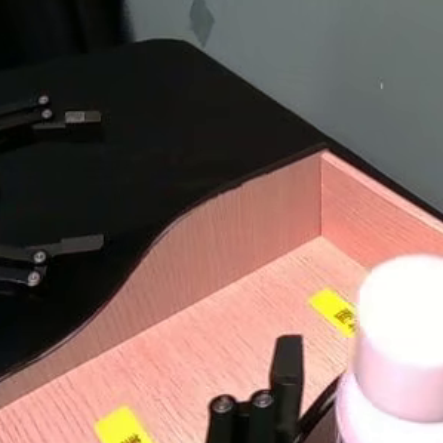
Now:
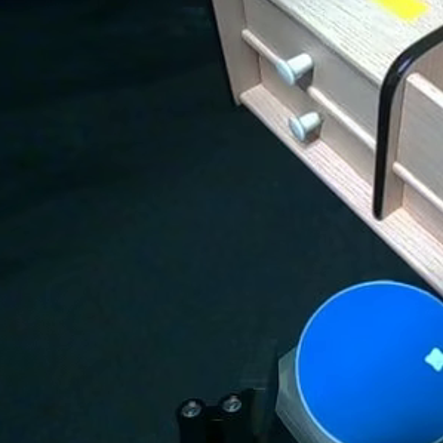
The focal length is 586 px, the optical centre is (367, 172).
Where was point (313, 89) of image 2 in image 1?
out of view
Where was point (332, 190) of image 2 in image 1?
out of view
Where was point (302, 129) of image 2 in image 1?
out of view
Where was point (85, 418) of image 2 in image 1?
out of view
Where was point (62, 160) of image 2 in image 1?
out of view
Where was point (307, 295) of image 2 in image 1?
out of view
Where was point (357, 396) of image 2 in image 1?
out of view
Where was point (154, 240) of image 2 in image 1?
out of view
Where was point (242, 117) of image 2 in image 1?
out of view
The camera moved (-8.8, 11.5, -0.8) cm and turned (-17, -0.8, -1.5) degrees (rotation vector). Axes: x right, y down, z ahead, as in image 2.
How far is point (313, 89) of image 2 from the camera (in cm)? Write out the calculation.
Match in image 1: out of view, so can't triangulate
Depth ≈ 26.1 cm
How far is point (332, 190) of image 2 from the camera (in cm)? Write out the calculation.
Match in image 1: out of view, so can't triangulate
Depth ≈ 28.0 cm
